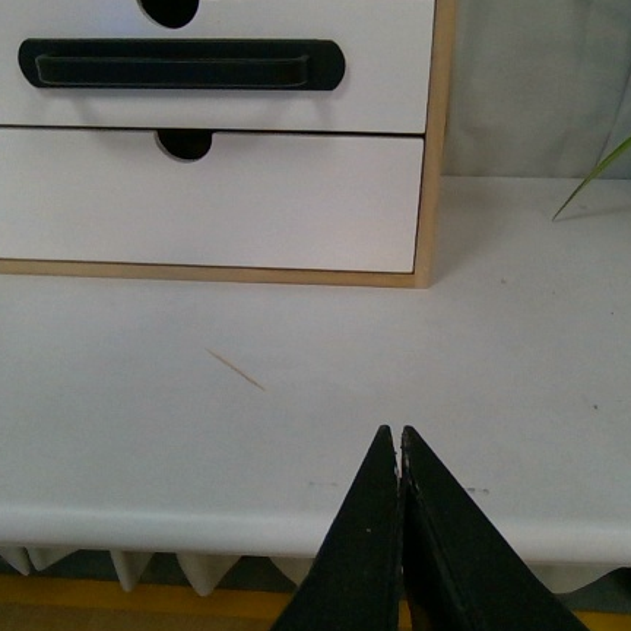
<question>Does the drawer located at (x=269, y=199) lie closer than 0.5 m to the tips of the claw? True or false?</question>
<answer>True.</answer>
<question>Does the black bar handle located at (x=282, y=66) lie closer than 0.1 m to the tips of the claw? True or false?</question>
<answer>False.</answer>
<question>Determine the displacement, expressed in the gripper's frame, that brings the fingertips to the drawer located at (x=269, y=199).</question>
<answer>Left: 0.054 m, down: 0.068 m and forward: 0.313 m.</answer>
